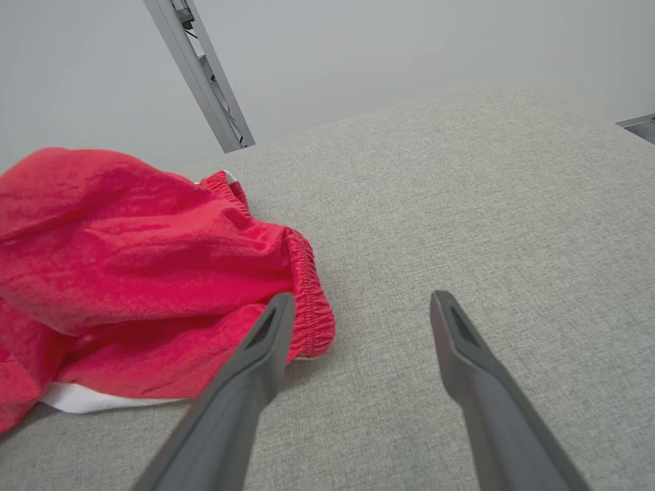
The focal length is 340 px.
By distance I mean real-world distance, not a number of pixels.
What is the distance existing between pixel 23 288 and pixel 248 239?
90 millimetres

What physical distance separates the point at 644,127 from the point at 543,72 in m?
0.376

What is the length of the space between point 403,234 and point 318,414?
0.126m

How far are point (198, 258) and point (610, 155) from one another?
0.307 metres

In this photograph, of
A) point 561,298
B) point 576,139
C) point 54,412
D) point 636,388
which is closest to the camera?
point 636,388

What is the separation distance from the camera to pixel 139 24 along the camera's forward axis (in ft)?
1.896

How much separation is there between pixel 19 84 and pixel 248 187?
559mm

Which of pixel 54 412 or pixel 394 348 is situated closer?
pixel 394 348

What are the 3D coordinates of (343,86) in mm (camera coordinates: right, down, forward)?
(32, -306, 673)

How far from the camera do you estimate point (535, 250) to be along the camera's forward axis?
7.56 inches

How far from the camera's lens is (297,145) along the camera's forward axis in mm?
387

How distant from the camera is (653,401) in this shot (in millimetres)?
120

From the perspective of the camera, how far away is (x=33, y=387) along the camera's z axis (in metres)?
0.179

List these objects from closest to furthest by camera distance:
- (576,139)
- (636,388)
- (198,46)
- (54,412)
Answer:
(636,388)
(54,412)
(576,139)
(198,46)

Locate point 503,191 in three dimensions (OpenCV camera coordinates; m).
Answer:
(0.129, -0.039, 0.238)

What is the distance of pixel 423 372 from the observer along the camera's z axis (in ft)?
0.511

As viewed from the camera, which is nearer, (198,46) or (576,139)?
(576,139)

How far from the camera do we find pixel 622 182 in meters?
0.222

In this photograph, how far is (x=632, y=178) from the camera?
223mm

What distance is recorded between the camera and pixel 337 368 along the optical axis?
168 mm

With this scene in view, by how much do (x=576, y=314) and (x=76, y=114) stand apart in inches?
31.29

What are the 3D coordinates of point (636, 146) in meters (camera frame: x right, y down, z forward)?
(0.251, -0.082, 0.252)
